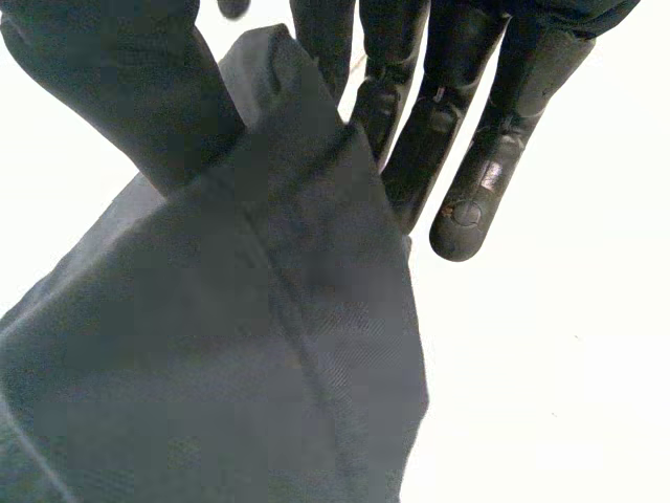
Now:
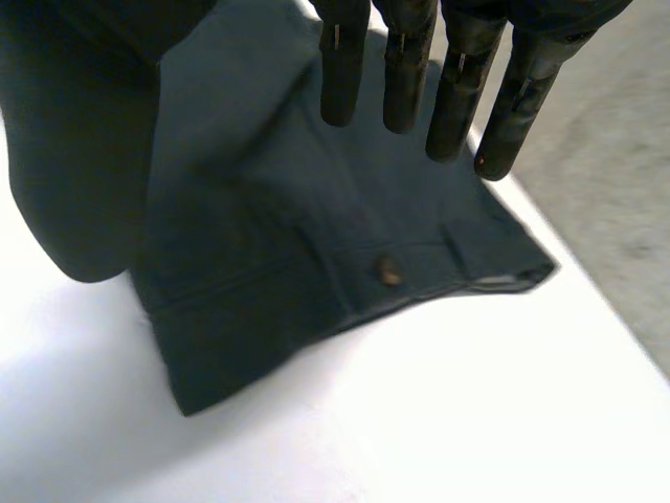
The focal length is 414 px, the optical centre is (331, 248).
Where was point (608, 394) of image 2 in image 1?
out of view
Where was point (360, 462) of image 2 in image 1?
out of view
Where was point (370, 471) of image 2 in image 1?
out of view
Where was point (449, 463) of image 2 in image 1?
out of view
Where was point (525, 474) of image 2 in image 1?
out of view
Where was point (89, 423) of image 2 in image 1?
out of view
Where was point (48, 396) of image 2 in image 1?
out of view
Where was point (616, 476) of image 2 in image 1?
out of view
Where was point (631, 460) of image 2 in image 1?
out of view
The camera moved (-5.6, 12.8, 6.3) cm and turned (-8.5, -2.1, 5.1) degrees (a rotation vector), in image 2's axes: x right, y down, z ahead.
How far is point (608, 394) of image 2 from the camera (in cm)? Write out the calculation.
Same point in image 1: out of view, so can't triangulate
Depth by eye ≈ 39.8 cm
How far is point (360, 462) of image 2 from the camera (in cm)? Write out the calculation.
Same point in image 1: out of view, so can't triangulate
Depth by eye ≈ 18.9 cm
